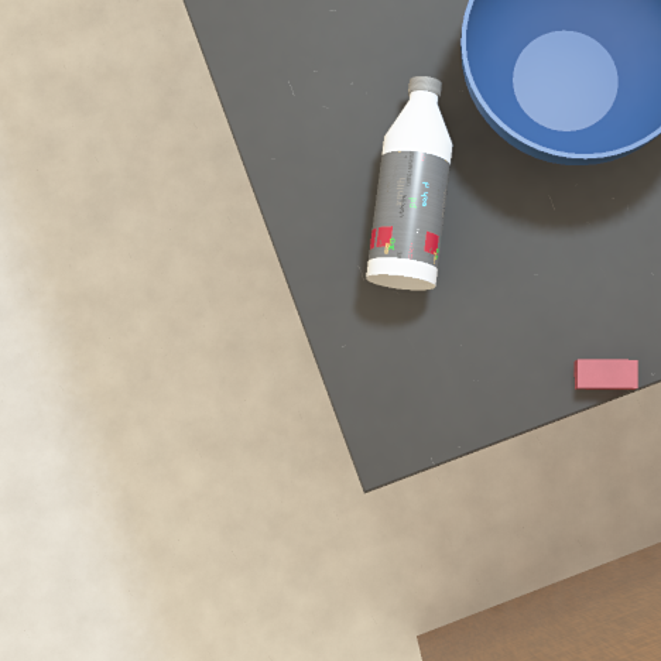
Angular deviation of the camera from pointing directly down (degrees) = 9
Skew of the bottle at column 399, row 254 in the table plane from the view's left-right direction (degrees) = 83
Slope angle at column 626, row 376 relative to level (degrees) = 0
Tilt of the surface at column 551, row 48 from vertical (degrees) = 90
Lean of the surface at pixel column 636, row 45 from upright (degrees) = 46
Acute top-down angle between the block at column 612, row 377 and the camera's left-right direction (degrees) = 1
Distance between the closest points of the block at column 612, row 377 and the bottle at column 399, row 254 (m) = 0.14
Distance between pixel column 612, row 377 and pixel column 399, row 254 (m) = 0.22
